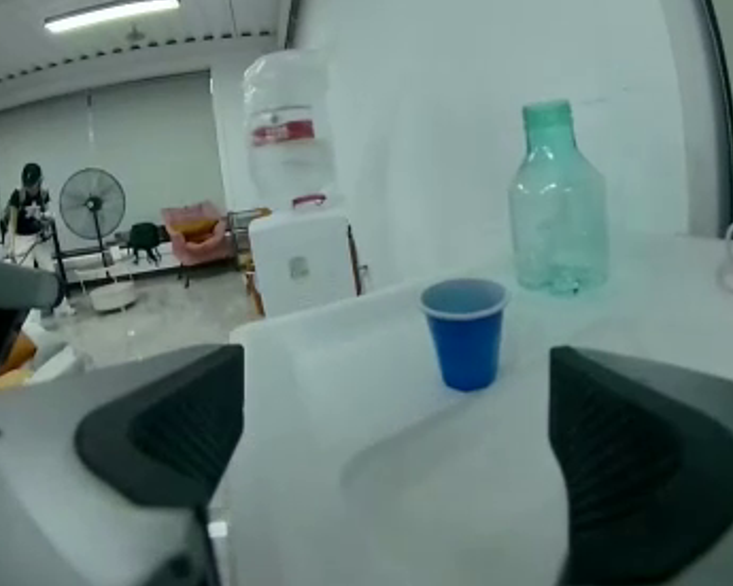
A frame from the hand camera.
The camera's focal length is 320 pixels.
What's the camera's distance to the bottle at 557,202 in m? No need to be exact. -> 0.33 metres.
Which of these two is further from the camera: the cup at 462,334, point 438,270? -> Point 438,270.
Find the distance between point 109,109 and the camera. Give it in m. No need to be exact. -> 3.07 metres.
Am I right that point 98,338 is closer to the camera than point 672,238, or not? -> No.
